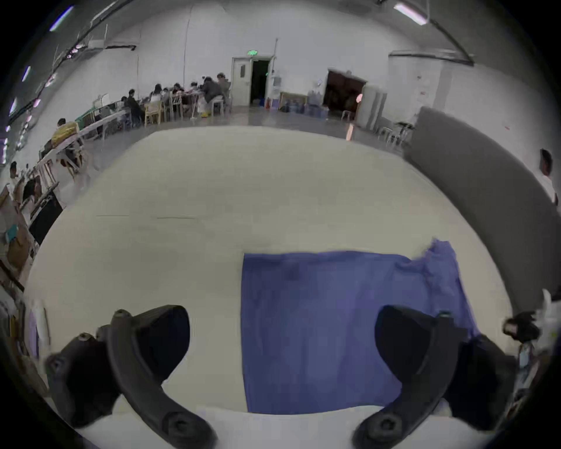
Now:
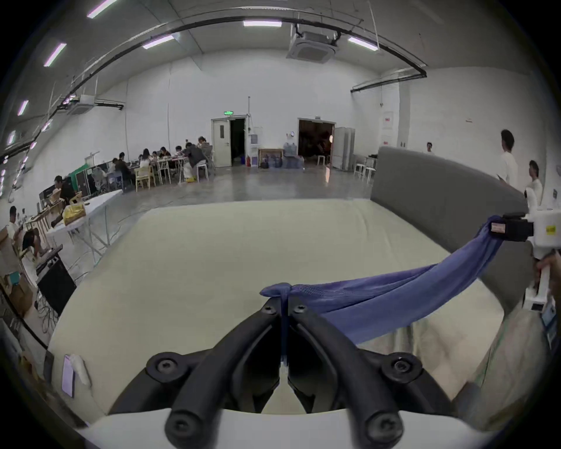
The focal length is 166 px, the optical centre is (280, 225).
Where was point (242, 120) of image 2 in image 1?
[266, 62]
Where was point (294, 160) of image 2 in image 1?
[318, 109]
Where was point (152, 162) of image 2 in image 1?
[164, 96]
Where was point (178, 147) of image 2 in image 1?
[193, 83]
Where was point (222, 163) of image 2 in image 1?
[239, 102]
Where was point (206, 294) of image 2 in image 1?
[198, 217]
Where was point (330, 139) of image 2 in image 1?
[358, 98]
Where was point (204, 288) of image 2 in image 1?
[198, 208]
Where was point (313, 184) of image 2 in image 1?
[335, 136]
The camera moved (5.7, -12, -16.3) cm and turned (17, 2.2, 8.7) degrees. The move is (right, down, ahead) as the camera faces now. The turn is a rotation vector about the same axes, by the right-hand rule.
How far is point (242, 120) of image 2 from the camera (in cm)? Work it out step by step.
Same point in image 1: (266, 62)
Lens distortion: too large to triangulate
Depth: about 584.0 cm
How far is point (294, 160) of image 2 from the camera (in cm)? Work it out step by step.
Same point in image 1: (318, 109)
Lens distortion: too large to triangulate
Depth: about 600.5 cm
